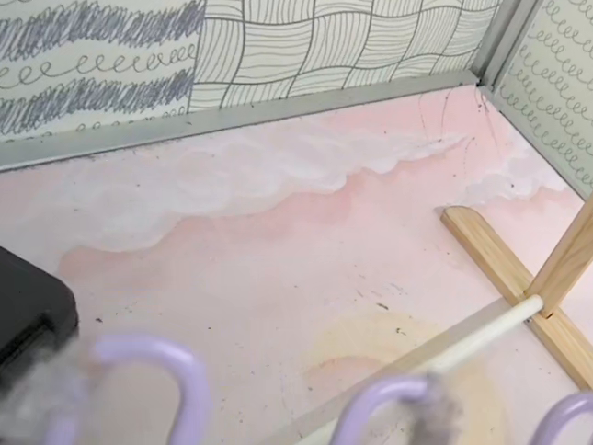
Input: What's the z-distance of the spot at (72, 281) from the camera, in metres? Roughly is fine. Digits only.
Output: 0.42
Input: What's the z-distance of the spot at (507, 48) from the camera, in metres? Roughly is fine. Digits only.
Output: 0.75
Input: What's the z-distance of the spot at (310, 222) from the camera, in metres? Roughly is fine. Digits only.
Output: 0.50
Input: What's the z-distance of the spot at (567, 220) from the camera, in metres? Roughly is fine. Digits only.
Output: 0.59
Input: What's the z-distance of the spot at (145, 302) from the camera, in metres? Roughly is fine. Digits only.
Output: 0.42
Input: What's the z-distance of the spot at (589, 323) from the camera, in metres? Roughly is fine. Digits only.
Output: 0.50
